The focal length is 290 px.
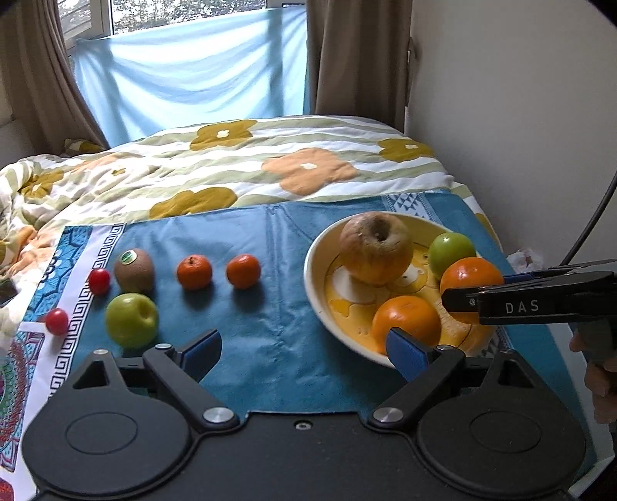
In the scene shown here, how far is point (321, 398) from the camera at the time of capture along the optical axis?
21.3 cm

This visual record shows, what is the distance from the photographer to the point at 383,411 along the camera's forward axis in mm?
63

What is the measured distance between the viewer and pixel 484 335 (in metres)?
0.21

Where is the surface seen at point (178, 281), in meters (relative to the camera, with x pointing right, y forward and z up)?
(-0.132, 0.284, -0.015)

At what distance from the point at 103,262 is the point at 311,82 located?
1377 millimetres

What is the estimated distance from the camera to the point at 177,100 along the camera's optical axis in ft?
4.17

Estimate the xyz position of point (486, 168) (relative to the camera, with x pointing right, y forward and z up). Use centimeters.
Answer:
(66.8, 85.1, 35.9)

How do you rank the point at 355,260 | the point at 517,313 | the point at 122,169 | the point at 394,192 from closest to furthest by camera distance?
the point at 517,313, the point at 355,260, the point at 394,192, the point at 122,169

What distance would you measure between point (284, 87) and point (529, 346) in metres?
1.59

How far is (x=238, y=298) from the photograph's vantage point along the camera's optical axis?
28.7cm

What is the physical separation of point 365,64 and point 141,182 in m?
1.18

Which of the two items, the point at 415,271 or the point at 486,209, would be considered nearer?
the point at 415,271

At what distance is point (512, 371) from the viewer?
77 millimetres

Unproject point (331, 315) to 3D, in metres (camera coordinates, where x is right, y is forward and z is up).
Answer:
(0.025, 0.260, -0.044)

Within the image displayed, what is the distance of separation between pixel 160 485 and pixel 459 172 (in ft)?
4.16

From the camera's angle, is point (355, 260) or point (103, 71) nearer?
point (355, 260)

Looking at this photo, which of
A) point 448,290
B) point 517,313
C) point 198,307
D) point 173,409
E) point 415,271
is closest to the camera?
point 173,409

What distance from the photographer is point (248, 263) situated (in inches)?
11.10

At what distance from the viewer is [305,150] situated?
0.95m

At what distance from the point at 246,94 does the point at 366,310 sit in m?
1.50

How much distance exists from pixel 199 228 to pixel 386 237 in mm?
244

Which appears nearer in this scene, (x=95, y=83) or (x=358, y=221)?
(x=358, y=221)

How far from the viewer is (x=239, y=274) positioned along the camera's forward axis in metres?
0.28
